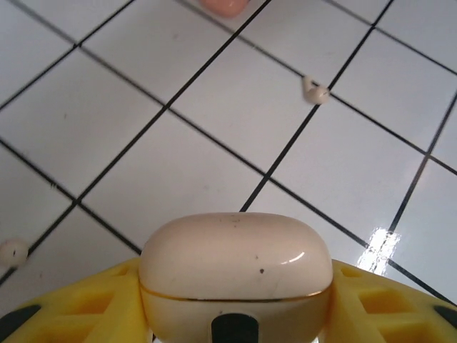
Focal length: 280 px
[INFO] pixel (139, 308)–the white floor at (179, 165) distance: 154 millimeters.
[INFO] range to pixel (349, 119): 243 millimeters.
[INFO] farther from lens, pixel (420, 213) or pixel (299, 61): Pixel (299, 61).
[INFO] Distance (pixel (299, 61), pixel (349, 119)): 70 millimeters.
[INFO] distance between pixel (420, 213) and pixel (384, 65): 141 millimeters.
